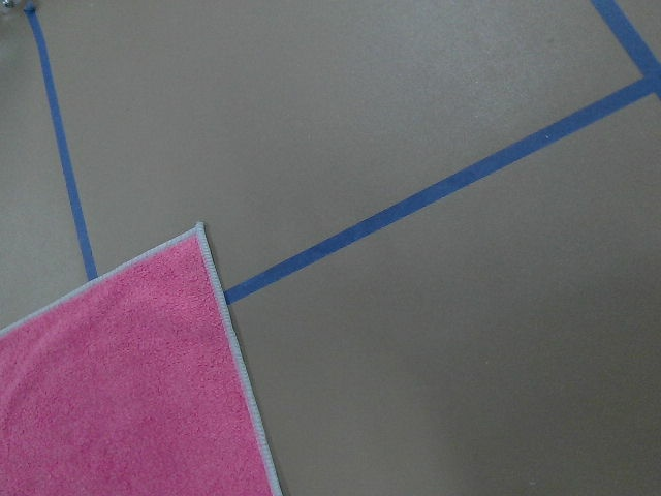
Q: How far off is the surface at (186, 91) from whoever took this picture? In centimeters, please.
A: It's 38 centimeters away.
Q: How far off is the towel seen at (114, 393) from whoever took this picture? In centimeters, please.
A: It's 35 centimeters away.
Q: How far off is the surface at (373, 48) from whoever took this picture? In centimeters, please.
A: It's 32 centimeters away.
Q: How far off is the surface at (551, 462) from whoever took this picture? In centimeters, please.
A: It's 24 centimeters away.
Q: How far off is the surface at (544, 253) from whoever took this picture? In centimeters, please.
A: It's 26 centimeters away.
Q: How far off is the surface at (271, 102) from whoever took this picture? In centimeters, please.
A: It's 35 centimeters away.
